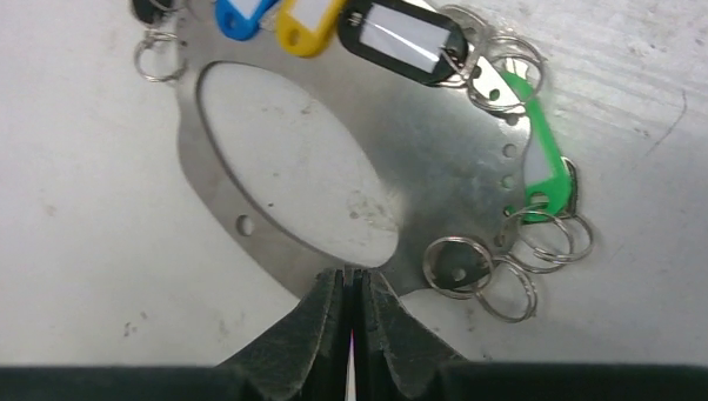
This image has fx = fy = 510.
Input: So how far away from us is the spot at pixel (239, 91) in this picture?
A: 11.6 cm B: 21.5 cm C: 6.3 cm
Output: B: 21.5 cm
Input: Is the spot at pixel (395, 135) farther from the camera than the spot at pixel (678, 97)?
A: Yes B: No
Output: A: Yes
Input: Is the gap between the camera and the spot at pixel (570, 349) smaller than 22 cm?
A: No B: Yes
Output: B: Yes
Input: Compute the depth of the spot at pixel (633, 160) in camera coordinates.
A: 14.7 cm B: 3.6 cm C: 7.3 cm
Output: A: 14.7 cm
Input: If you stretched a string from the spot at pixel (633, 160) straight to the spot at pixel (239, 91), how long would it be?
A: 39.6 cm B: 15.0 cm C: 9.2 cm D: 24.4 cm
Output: B: 15.0 cm
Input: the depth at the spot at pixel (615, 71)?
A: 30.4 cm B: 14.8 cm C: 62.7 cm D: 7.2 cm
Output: B: 14.8 cm
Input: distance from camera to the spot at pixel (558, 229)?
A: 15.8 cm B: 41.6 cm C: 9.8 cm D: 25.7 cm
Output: A: 15.8 cm
